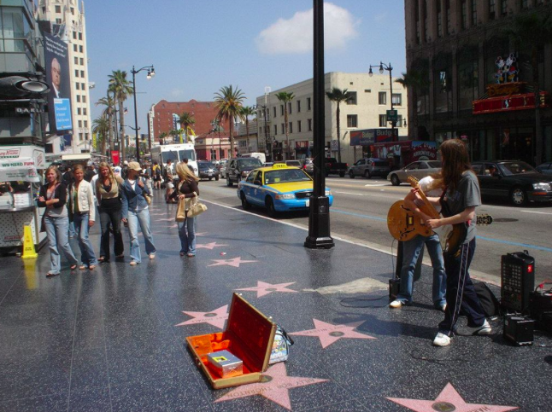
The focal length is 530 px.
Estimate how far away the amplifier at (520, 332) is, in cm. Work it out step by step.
Edge pixels: (502, 329), (534, 329)
Real span: about 28.7 cm
Span in pixels = 534 - 502 = 32 px
Depth = focal length * real span / span in pixels = 530 * 28.7 / 32 = 475.3 cm
